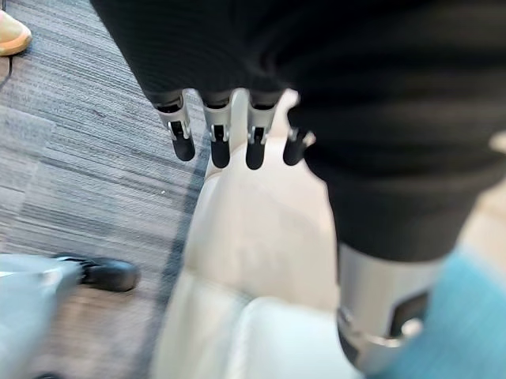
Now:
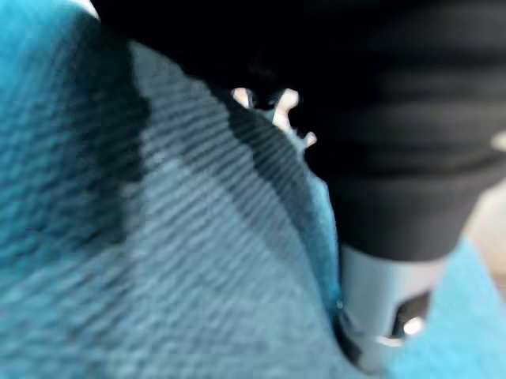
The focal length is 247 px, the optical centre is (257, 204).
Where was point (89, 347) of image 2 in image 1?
out of view
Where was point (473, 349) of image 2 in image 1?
out of view
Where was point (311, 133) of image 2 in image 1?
on the gripper
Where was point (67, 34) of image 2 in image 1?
out of view
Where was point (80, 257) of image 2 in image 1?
out of view
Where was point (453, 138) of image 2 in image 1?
moved
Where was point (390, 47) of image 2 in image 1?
on the gripper
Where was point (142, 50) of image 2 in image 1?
out of view
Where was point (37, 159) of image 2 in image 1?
out of view
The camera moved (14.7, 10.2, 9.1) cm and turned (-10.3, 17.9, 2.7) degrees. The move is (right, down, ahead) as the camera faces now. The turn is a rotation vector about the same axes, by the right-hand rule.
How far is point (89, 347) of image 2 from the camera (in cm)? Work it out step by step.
Same point in image 1: out of view, so can't triangulate
Depth by eye ≈ 4.0 cm
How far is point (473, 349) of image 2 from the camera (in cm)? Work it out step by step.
Same point in image 1: out of view, so can't triangulate
Depth by eye ≈ 10.5 cm
